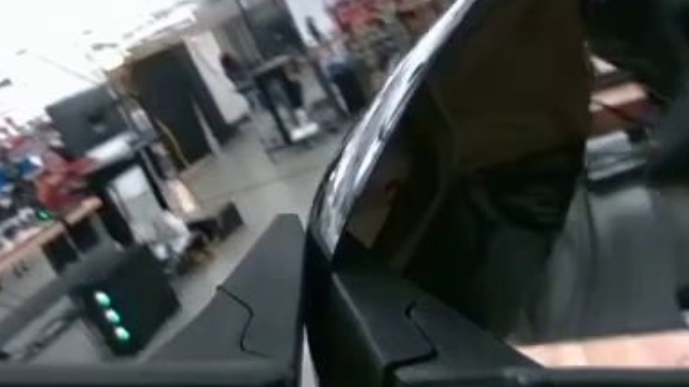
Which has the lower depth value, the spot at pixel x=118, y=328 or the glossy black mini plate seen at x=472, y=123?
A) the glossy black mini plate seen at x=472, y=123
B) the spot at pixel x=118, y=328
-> A) the glossy black mini plate seen at x=472, y=123
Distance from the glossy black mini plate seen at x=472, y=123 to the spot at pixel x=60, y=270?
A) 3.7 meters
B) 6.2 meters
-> A) 3.7 meters
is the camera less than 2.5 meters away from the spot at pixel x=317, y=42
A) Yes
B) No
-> B) No
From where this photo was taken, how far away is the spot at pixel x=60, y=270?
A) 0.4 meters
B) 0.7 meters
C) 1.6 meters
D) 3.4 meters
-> D) 3.4 meters
